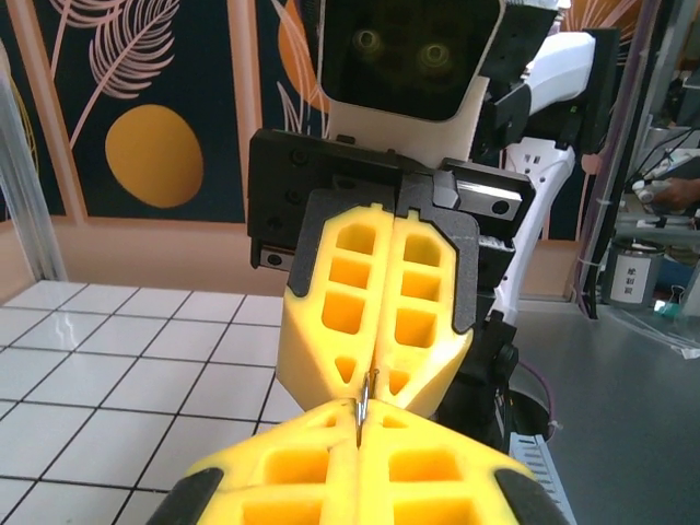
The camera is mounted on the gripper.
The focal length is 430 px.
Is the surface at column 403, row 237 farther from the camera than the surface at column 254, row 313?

no

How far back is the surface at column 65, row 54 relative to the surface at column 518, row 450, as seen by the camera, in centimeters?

21.6 centimetres

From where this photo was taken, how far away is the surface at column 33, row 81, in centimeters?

71.9 centimetres

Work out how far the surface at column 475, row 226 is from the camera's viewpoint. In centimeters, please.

13.2 centimetres

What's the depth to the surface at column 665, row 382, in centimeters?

58.8 centimetres

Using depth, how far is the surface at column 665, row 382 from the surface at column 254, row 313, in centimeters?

61.3 centimetres

